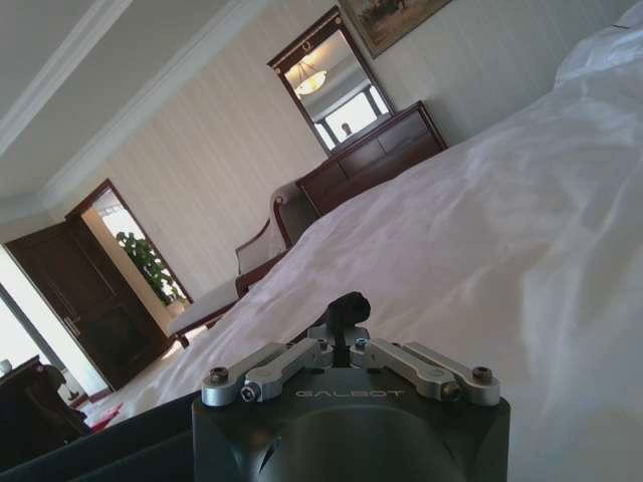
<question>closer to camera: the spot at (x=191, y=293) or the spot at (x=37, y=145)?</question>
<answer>The spot at (x=37, y=145).</answer>
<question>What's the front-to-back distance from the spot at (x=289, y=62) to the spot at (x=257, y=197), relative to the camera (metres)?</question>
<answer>~0.59 metres.</answer>
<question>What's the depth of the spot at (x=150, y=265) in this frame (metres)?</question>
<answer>~5.10 metres.</answer>
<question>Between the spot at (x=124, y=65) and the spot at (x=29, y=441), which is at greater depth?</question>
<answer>The spot at (x=124, y=65).</answer>
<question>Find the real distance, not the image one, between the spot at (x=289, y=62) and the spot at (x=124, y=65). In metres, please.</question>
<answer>~1.39 metres.</answer>
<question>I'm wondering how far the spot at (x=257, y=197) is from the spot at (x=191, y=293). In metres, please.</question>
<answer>~1.51 metres.</answer>
